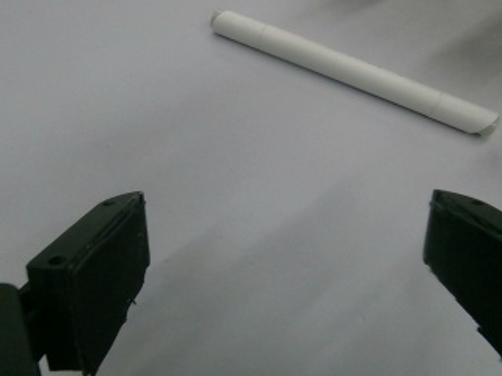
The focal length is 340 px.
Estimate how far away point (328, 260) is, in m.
0.128
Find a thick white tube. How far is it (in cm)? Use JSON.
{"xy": [270, 39], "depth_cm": 17.5}
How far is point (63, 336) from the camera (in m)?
0.062
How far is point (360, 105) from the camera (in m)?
0.166
